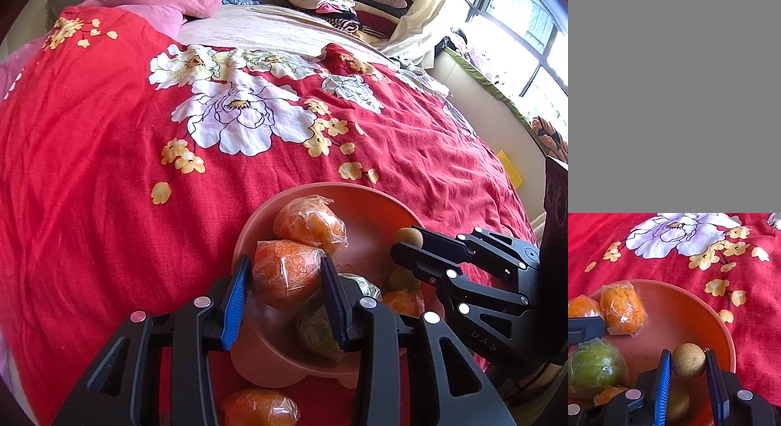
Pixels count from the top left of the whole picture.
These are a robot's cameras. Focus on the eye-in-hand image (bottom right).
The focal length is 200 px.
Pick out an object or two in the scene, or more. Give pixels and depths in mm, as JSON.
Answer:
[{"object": "small brown round fruit", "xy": [688, 361], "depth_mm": 108}, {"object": "orange-pink bowl", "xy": [724, 332], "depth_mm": 126}]

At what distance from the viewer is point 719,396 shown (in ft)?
0.251

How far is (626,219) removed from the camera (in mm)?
316

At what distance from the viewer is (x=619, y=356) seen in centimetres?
14.0

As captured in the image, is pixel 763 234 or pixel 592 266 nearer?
pixel 763 234

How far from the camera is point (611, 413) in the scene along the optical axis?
6.6 centimetres

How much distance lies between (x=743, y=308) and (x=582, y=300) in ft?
0.429

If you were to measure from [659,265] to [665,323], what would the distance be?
8.1 cm

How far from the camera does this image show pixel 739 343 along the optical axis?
141 millimetres

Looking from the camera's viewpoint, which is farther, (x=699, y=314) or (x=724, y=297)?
(x=724, y=297)

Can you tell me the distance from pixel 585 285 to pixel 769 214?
26.3 cm

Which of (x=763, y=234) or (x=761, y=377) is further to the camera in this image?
(x=763, y=234)

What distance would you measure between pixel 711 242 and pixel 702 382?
157 mm

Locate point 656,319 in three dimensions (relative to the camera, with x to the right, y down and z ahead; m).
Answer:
(-0.015, 0.000, 0.163)

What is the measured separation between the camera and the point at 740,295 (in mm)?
161

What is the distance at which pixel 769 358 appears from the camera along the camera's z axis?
128 millimetres

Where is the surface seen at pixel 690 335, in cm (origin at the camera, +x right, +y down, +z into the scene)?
(1.2, 1.2, 14.7)

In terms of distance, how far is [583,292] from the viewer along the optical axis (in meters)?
0.204
